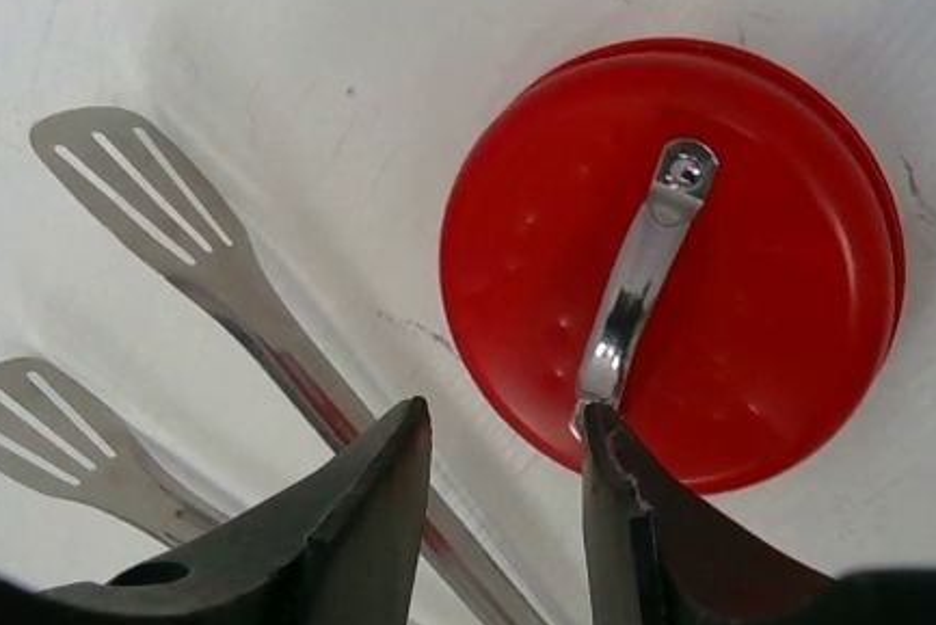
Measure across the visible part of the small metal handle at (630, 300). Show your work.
Real span ≈ 6.0 cm
Endpoints: (586, 404), (698, 141)
Span in the image = √((698 − 586)² + (404 − 141)²) = 286 px
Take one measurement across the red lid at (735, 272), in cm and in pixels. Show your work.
Real span ≈ 9.6 cm
Endpoints: (446, 218), (901, 303)
Span in the image = √((901 − 446)² + (303 − 218)²) = 463 px
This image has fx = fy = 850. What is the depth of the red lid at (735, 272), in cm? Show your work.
Distance = focal length × real span ÷ span in the image = 850 × 9.6 ÷ 463 = 17.6 cm
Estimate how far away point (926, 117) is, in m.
0.176
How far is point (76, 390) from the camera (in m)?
0.306
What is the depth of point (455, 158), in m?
0.219
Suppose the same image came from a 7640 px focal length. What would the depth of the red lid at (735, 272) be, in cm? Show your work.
Distance = focal length × real span ÷ span in the image = 7640 × 9.6 ÷ 463 = 158.4 cm
